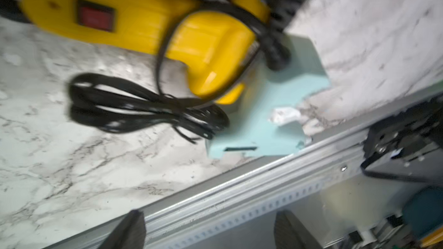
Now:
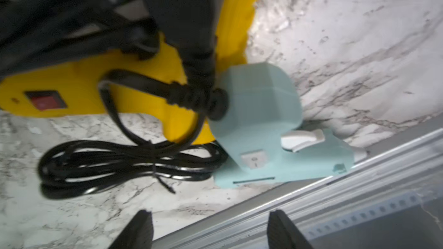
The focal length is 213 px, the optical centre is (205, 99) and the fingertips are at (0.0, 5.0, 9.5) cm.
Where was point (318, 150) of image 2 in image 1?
[291, 128]
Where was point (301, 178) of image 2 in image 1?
[272, 153]
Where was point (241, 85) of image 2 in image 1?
[299, 46]
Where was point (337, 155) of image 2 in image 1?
[301, 134]
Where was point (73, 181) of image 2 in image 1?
[103, 109]
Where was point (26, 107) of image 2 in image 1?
[62, 18]
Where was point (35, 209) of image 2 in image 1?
out of view
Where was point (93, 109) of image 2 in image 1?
[137, 43]
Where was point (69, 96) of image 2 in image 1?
[125, 20]
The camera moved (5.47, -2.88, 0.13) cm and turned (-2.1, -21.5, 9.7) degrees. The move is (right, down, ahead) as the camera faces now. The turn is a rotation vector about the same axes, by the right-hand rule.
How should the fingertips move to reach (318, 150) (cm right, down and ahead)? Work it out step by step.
Match in image 1: (291, 128)
Lens distortion: small
Corrected for the turn = (291, 128) rotated by (2.1, 21.5, -9.7) degrees = (411, 100)
Shift in x = 411 − 318 = 93 px
Pixels from centre = 411 − 205 = 206 px
Depth = (focal length × move right − pixels from centre × move ahead) / shift = (213 × 5.47 − 206 × 0.13) / 93 = (1165.11 − 26.78) / 93 = 1138.33 / 93 = 12.2 cm
Right of the camera ≈ 6.4 cm
Down from the camera ≈ 2.7 cm
Offset = (right, down, depth) − fingertips = (6.4, 2.7, 12.2) − (0.0, 5.0, 9.5) = (6.4, -2.3, 2.7) cm
Is that point where the fingertips would close? no
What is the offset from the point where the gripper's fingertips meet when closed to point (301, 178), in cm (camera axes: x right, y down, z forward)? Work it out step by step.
Match in image 1: (272, 153)
Lens distortion: small
Corrected for the turn = (272, 153) rotated by (2.1, 21.5, -9.7) degrees = (386, 134)
Shift in x = 386 − 301 = 85 px
Pixels from centre = 386 − 205 = 181 px
Depth = (focal length × move right − pixels from centre × move ahead) / shift = (213 × 5.47 − 181 × 0.13) / 85 = (1165.11 − 23.53) / 85 = 1141.58 / 85 = 13.4 cm
Right of the camera ≈ 6.0 cm
Down from the camera ≈ 4.7 cm
Offset = (right, down, depth) − fingertips = (6.0, 4.7, 13.4) − (0.0, 5.0, 9.5) = (6.0, -0.3, 3.9) cm
Is that point where the fingertips would close? no
